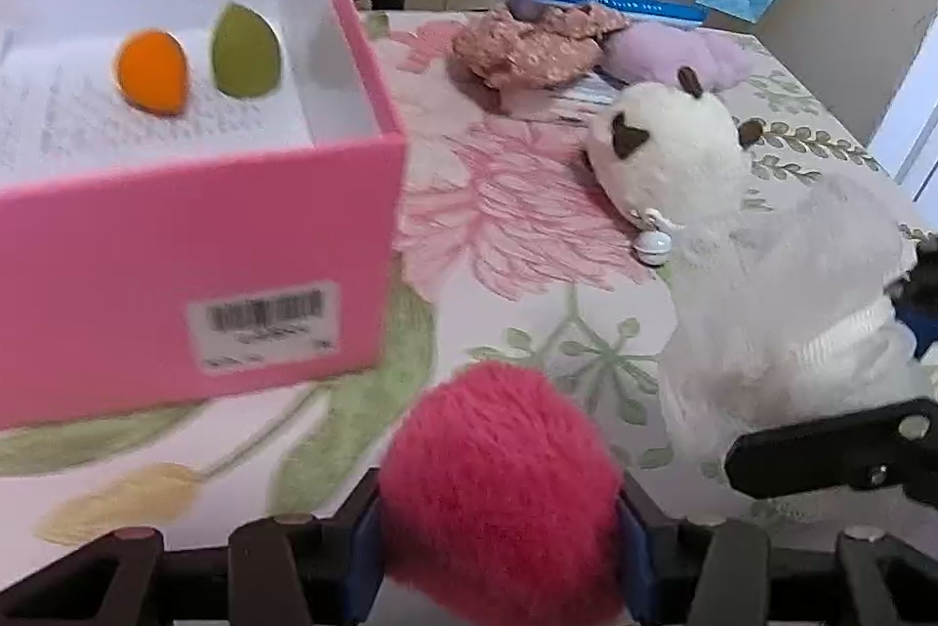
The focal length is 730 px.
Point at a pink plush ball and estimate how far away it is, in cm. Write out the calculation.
Position in the image: (497, 479)
Edges: (381, 500), (617, 500)
Size in the image = 617 − 381 = 236 px
Actual size ≈ 4.5 cm
Depth = focal length × actual size / size in the image = 730 × 4.5 / 236 = 13.9 cm
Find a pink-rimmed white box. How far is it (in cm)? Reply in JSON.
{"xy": [4, 244], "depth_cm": 16.6}
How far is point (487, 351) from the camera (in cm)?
29.5
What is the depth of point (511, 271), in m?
0.326
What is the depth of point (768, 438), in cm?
16.4
